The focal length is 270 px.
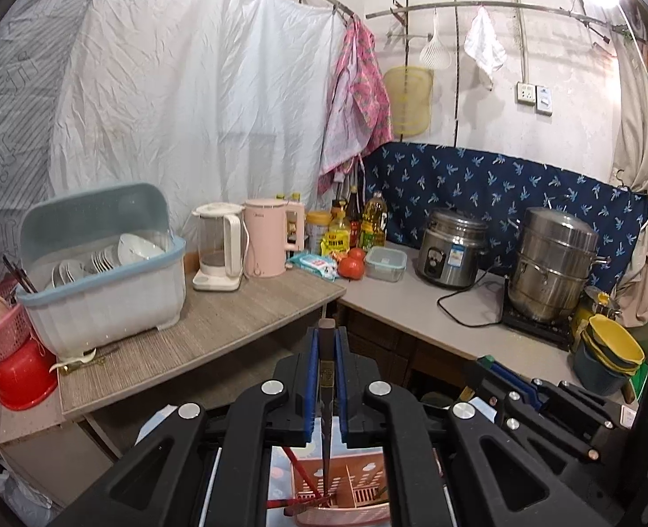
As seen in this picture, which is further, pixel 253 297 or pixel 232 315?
pixel 253 297

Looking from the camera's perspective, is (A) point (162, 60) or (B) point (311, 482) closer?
(B) point (311, 482)

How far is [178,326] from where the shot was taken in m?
0.56

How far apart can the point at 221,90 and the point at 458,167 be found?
970 millimetres

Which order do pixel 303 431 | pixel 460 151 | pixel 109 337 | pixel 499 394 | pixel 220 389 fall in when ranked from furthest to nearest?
pixel 460 151 > pixel 220 389 > pixel 109 337 > pixel 499 394 > pixel 303 431

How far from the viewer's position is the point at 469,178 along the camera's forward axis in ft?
3.27

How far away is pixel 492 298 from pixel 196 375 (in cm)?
110.4

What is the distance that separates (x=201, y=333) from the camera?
1.798 ft

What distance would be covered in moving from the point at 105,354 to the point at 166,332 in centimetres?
15.9

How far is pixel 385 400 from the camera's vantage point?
0.235 ft

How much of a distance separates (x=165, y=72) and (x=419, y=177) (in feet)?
3.59

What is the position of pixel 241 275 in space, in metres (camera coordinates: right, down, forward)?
(-0.255, 0.037, 0.812)

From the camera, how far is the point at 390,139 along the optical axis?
1.19 m

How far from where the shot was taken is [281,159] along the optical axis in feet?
3.27

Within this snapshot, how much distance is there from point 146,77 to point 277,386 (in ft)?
2.64

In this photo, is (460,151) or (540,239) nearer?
(540,239)

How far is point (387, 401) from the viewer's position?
7.1 centimetres

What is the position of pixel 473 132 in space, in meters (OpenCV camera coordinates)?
(0.682, -0.601, 1.009)

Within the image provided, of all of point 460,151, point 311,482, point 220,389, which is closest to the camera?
point 311,482

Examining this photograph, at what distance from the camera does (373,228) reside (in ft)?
3.68

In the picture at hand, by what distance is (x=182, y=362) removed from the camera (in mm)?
456

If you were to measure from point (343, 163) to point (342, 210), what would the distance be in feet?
1.00

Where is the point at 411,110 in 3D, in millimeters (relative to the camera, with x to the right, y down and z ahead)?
(437, -768, 1161)
